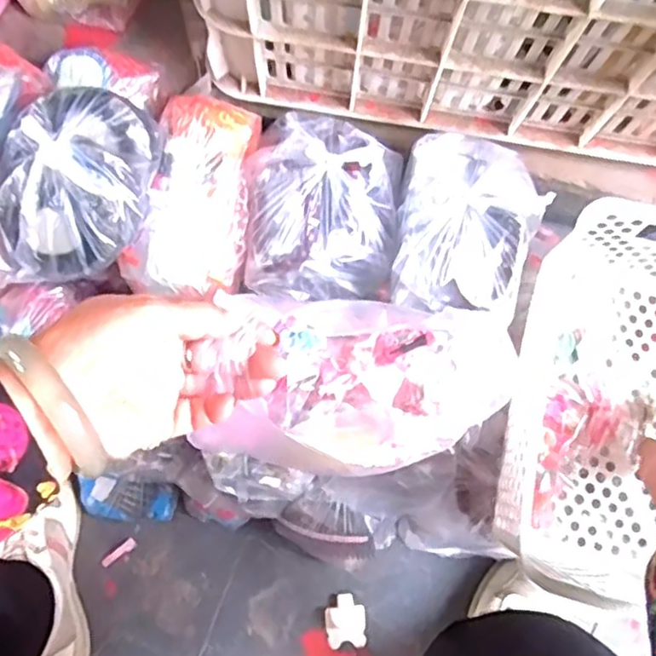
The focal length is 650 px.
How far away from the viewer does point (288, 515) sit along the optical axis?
0.633 m

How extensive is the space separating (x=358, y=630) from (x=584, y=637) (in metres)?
0.433

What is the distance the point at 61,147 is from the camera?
49.4cm

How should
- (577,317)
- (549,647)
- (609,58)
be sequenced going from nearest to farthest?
(549,647)
(609,58)
(577,317)

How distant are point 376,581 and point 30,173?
0.522 meters

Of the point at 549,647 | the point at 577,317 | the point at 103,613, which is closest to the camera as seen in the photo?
the point at 549,647

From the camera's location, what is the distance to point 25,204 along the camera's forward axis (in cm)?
50.0

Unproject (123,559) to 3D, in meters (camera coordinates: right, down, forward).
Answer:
(-0.220, 0.248, 0.695)

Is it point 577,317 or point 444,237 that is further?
point 577,317

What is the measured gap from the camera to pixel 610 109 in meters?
0.539

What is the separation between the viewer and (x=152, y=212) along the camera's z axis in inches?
21.61

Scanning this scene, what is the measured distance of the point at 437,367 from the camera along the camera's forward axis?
1.608 ft

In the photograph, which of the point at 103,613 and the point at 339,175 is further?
the point at 103,613

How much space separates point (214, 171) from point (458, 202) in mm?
208

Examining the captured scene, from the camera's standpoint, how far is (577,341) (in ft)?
1.834

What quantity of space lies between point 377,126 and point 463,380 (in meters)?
0.265

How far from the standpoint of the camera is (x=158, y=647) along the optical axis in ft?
2.212

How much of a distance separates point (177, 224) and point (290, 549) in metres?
0.370

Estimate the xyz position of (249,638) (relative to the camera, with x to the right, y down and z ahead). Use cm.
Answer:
(-8.3, 32.7, 68.3)

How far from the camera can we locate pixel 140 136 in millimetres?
528

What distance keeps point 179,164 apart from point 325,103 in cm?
14.7

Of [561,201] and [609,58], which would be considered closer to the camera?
[609,58]

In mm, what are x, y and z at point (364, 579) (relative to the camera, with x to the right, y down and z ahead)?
(39, 271, 697)
